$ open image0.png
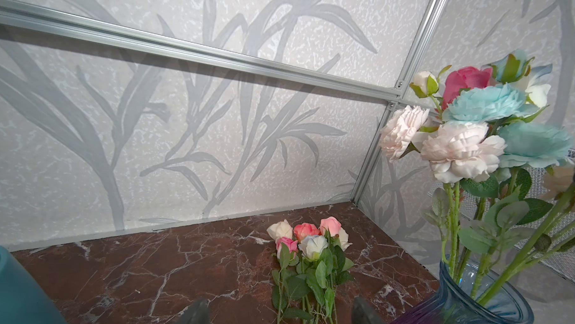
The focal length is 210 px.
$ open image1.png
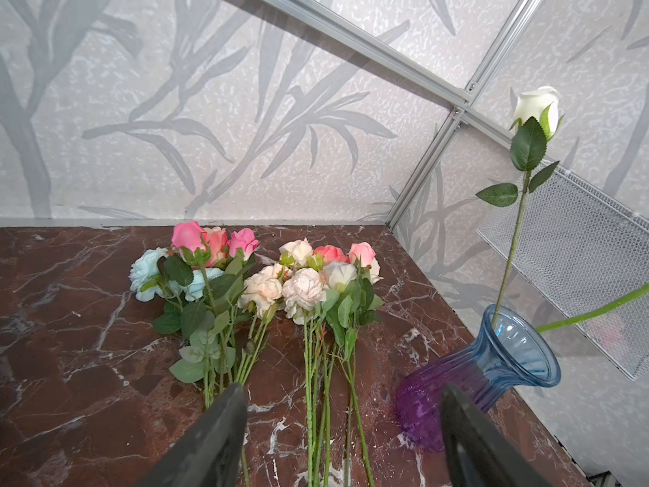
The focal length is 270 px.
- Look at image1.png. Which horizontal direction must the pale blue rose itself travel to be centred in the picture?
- Right
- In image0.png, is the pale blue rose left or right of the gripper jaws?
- Right
